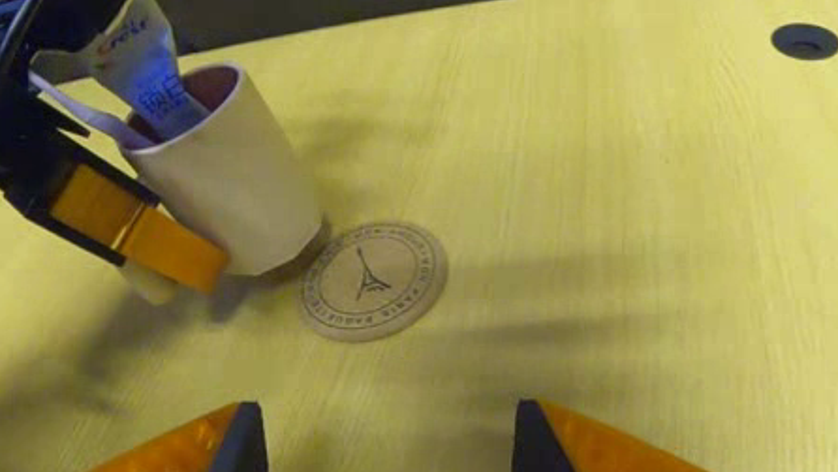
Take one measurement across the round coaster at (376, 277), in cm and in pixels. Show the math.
Physical span ~ 8.7 cm
Edge pixels: (302, 309), (446, 253)
Apparent span = sqrt((446 - 302)**2 + (309 - 253)**2) = 155 px
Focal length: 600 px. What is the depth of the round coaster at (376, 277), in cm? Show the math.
Depth = focal length * physical span / apparent span = 600 * 8.7 / 155 = 33.7 cm
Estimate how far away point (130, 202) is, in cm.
25.9
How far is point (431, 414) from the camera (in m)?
0.25
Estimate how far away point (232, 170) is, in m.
0.29
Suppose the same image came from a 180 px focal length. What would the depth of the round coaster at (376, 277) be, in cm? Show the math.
Depth = focal length * physical span / apparent span = 180 * 8.7 / 155 = 10.1 cm
